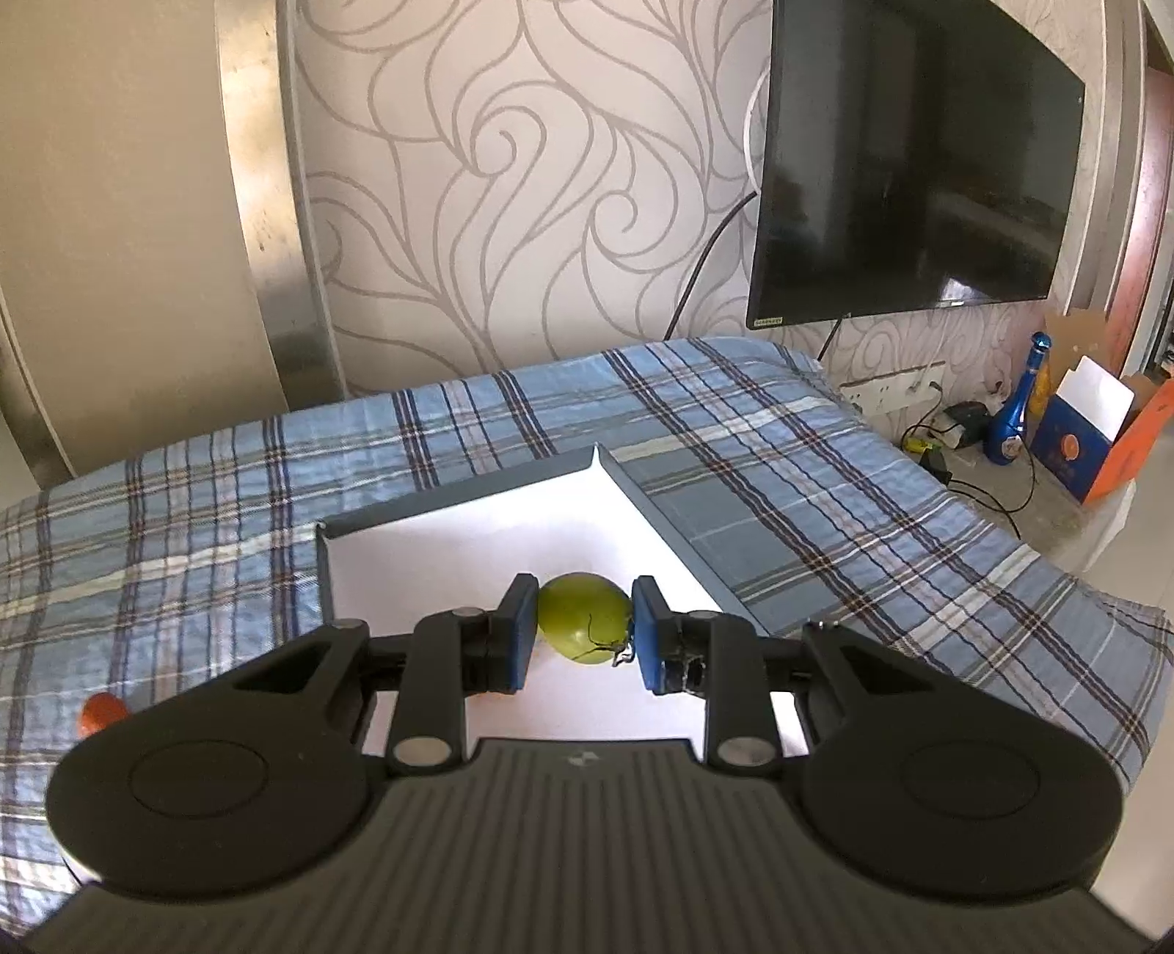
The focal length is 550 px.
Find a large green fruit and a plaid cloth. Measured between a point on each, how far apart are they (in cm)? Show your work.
Large green fruit: at (585, 614), depth ≈ 13.7 cm
Plaid cloth: at (165, 568), depth ≈ 28.6 cm
Offset across the image ≈ 28.7 cm
Depth offset = 28.6 - 13.7 = 14.9 cm
Distance = √(offset across the image² + depth offset²) = √(28.7² + 14.9²) = 32.3 cm
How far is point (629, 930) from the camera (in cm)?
3.5
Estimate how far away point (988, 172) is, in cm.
59.5
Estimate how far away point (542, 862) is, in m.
0.044
